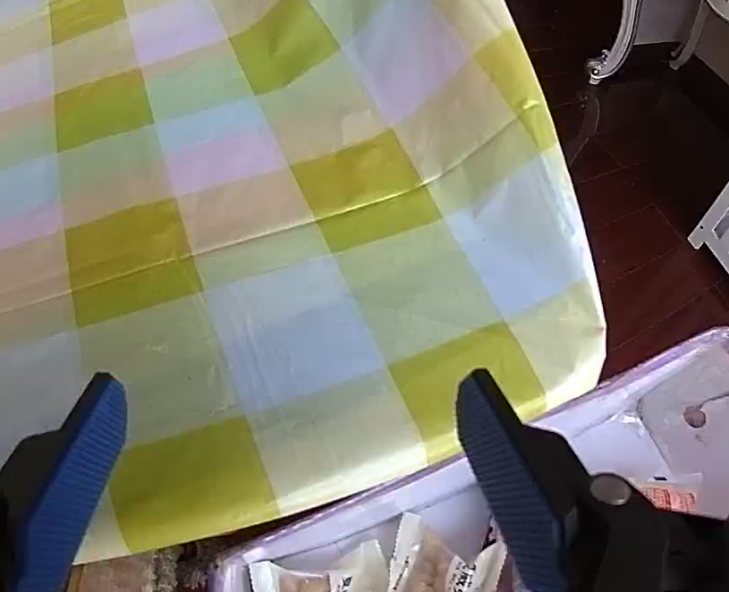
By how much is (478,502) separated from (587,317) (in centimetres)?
14.9

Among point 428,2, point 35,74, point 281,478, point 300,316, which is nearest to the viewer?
point 281,478

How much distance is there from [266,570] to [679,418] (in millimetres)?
277

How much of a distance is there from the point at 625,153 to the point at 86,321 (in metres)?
1.33

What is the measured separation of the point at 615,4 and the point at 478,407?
1.57 metres

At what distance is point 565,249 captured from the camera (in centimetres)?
23.2

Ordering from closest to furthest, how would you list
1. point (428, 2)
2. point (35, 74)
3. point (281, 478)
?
point (281, 478)
point (428, 2)
point (35, 74)

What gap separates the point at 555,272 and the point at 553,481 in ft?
0.55

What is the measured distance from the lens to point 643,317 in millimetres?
978

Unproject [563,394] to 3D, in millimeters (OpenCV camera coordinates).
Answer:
(84, 42, 219)

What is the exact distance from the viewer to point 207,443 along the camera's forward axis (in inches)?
7.38

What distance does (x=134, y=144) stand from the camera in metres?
0.26

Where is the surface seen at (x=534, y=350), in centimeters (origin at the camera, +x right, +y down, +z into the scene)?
(7.1, 2.4, 22.3)

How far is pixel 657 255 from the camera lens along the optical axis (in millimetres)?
1064

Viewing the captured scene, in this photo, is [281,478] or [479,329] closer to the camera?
[281,478]

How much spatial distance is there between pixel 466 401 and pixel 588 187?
3.833 feet

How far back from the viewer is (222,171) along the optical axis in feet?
0.83

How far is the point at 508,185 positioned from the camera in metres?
0.24

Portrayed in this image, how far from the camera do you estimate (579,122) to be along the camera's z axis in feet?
4.16

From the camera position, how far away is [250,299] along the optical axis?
22.0cm

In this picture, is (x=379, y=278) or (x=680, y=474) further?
(x=680, y=474)

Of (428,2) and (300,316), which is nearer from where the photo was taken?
(300,316)

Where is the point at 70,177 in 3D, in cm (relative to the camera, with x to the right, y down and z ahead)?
(-14.6, -5.8, 24.2)
